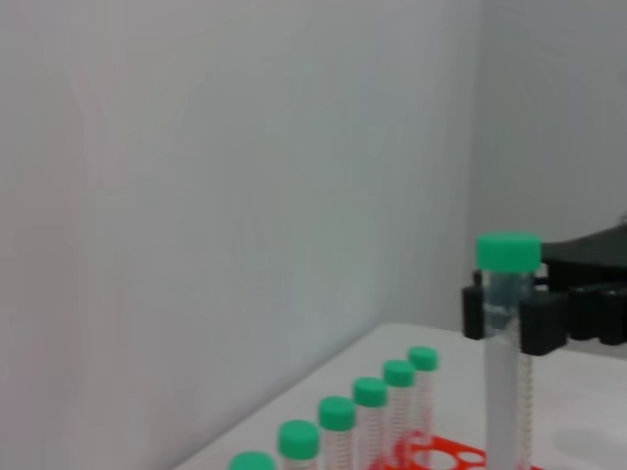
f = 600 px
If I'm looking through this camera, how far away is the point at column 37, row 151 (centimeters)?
36.0
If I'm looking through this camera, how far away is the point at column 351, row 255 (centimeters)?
70.6
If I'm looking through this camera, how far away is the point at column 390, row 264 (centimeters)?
79.7
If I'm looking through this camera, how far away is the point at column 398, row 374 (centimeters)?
35.8
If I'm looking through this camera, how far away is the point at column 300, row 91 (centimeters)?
57.6
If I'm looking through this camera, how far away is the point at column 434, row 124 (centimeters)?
85.7
